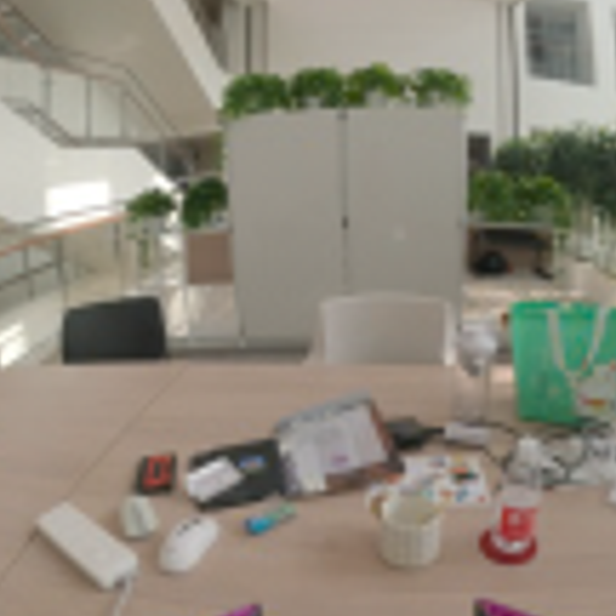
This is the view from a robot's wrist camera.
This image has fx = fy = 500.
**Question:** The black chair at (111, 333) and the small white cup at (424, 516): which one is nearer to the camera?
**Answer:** The small white cup

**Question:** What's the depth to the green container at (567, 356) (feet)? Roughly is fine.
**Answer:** 3 feet

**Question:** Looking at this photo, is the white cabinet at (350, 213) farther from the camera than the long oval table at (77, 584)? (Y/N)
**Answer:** Y

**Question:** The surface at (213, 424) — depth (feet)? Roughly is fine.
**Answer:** 3 feet

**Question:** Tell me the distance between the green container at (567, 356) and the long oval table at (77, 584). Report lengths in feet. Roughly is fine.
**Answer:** 3 feet

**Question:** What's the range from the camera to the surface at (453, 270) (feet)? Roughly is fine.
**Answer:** 10 feet

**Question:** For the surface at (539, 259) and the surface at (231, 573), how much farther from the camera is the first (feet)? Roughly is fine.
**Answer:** 9 feet

